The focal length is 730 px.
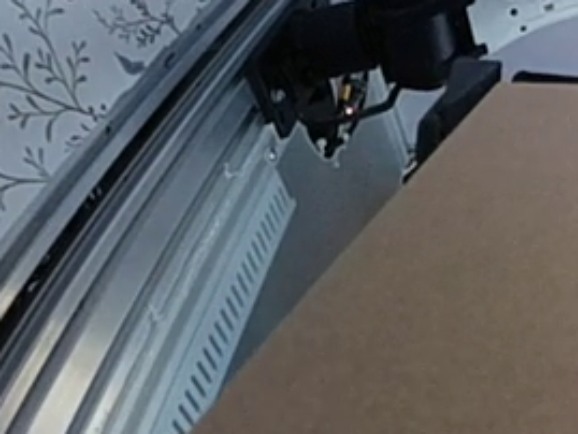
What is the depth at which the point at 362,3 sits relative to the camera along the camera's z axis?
563 mm

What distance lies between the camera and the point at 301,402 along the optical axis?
2.79 inches

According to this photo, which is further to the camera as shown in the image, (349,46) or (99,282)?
(349,46)

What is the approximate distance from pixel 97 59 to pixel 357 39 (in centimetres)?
24.8

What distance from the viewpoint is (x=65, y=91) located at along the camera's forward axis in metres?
0.359

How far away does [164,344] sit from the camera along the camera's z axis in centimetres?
39.7

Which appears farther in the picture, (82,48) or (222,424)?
(82,48)

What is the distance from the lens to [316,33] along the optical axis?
581mm

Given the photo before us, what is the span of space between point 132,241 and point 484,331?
13.02 inches

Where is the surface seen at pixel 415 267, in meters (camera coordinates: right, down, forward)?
(0.016, 0.006, 0.093)

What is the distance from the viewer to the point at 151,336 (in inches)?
15.30

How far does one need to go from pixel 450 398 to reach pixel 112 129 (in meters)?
0.348

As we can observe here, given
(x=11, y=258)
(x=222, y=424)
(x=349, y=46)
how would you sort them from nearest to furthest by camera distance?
(x=222, y=424), (x=11, y=258), (x=349, y=46)

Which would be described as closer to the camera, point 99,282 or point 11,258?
point 11,258

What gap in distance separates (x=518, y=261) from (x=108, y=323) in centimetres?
30.0

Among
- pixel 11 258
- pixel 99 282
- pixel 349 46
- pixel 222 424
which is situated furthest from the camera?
pixel 349 46

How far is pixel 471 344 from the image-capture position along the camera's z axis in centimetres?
7.5

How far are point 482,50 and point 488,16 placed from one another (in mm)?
28

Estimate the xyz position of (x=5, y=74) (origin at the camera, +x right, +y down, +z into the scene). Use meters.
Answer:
(-0.133, -0.066, 0.322)

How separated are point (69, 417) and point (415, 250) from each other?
10.64 inches

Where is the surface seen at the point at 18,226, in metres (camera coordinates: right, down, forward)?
(-0.123, 0.003, 0.319)

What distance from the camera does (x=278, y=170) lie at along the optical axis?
0.561 metres

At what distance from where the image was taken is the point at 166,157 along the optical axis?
0.431 meters
